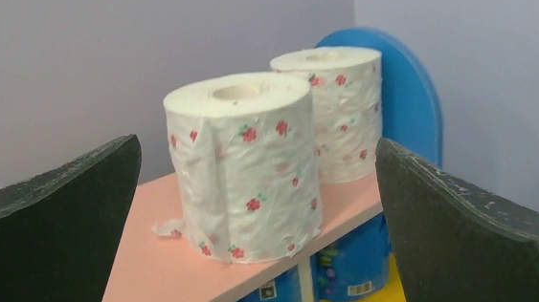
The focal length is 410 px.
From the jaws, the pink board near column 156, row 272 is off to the left as seen in the photo.
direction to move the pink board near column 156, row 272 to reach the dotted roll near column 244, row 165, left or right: right
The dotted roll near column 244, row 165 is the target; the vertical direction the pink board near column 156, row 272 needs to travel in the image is up.
